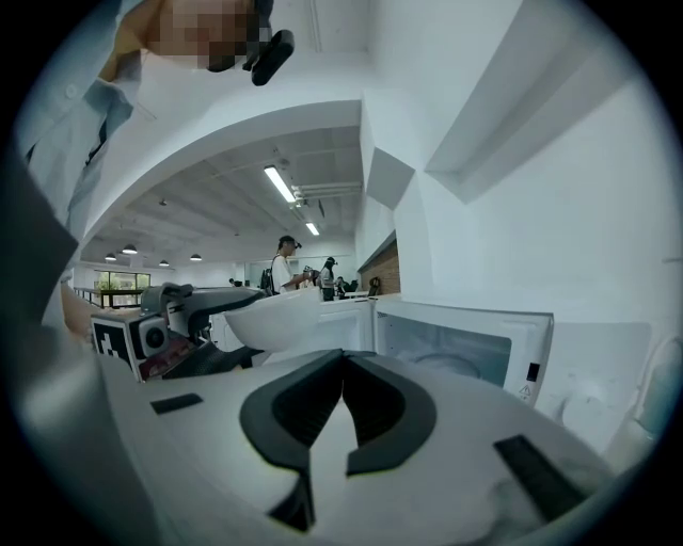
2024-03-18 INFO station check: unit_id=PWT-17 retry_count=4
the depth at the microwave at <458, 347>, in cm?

40.3 cm.

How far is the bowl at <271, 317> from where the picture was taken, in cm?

11.1 cm.

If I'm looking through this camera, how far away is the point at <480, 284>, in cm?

45.5 cm.

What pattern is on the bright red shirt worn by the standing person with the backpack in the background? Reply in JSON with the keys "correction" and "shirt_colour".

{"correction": "The shirt is not bright red; it is white.", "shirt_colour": "white"}

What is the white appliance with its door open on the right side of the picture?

It is a microwave.

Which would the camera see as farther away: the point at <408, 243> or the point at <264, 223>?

The point at <264, 223>.

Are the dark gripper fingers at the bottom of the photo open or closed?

Closed, with tips together

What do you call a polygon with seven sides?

A polygon with seven sides is called a heptagon.

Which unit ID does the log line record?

PWT-17

